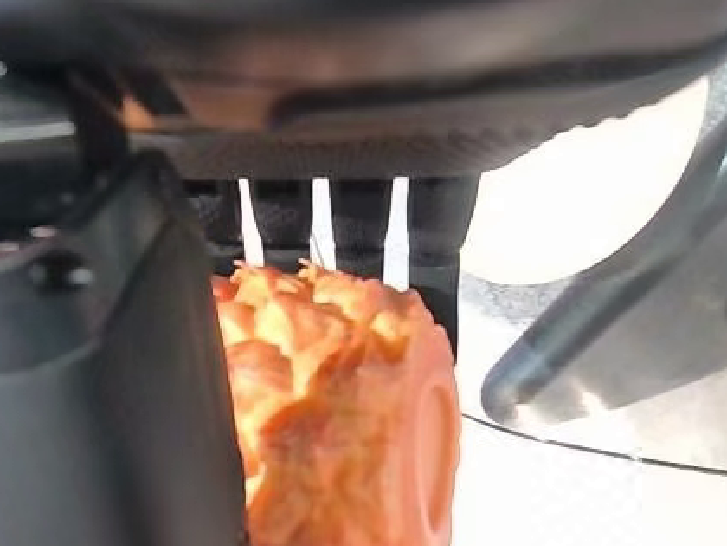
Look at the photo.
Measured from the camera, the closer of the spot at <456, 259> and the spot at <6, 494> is the spot at <6, 494>.
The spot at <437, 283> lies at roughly 13.7 cm from the camera.
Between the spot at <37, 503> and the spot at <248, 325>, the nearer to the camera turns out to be the spot at <37, 503>.
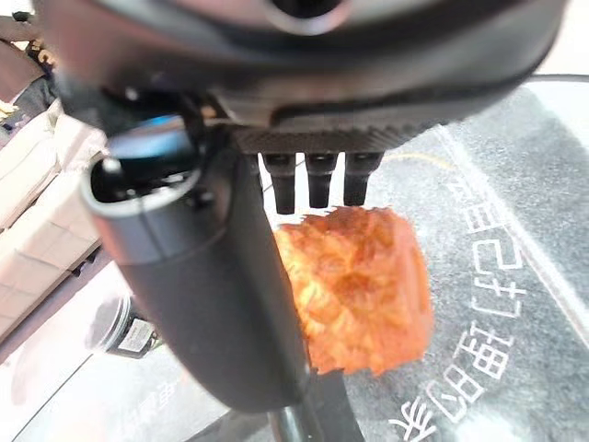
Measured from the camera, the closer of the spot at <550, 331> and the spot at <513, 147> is the spot at <550, 331>.
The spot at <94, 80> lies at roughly 4.5 cm from the camera.
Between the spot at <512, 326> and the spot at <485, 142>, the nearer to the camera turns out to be the spot at <512, 326>.
